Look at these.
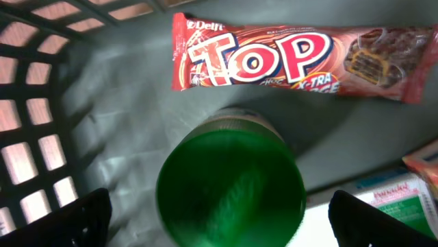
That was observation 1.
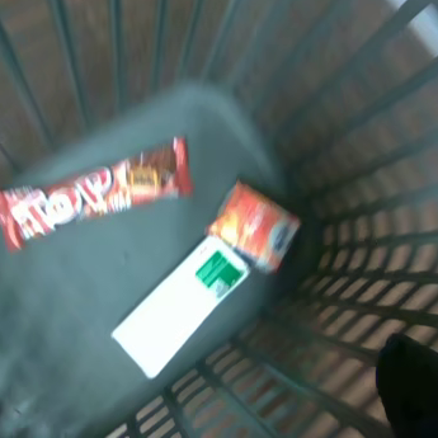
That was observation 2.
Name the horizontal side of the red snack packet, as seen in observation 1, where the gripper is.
left

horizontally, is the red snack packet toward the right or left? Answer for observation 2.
left

